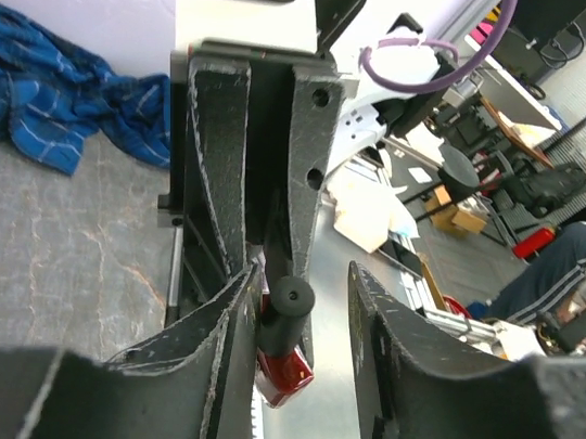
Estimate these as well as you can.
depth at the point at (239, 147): 16cm.
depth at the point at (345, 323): 72cm.
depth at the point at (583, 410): 3cm.
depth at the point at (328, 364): 64cm.
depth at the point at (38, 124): 59cm.
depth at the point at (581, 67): 393cm.
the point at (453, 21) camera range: 70cm.
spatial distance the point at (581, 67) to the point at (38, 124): 476cm.
